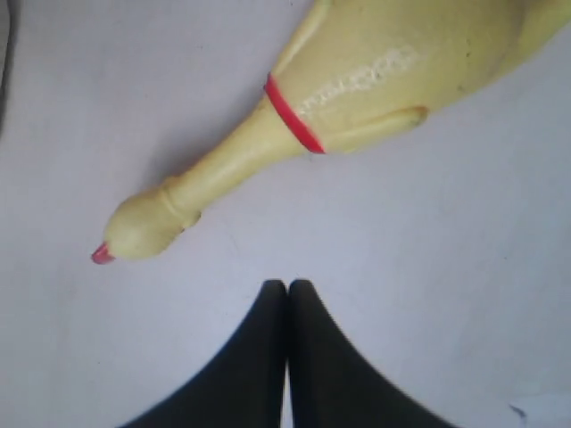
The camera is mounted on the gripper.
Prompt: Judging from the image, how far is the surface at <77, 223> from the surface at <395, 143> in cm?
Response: approximately 22.8 cm

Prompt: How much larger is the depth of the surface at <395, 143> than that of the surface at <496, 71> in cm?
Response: approximately 4.4 cm

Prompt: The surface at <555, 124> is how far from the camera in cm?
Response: approximately 23.8 cm

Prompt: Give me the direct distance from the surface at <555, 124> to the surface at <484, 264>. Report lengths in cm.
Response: approximately 8.7 cm

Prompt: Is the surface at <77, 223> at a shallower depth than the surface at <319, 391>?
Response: nope

